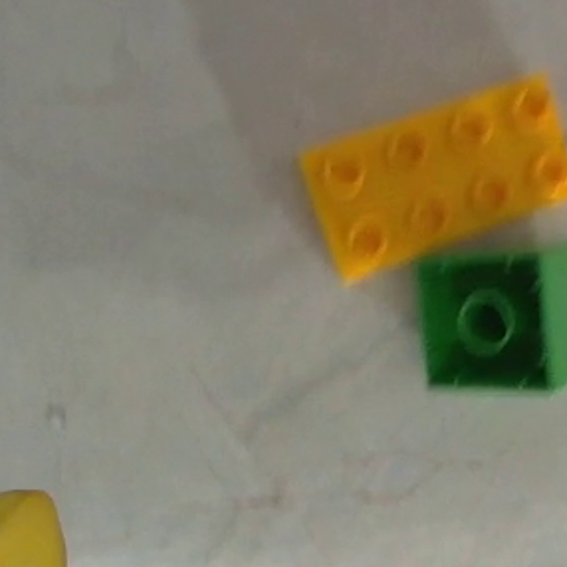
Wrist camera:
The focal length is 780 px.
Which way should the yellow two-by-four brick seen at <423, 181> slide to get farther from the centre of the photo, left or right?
right
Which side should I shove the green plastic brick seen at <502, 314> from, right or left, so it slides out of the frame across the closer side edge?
left
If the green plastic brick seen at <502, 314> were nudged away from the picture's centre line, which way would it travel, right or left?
right
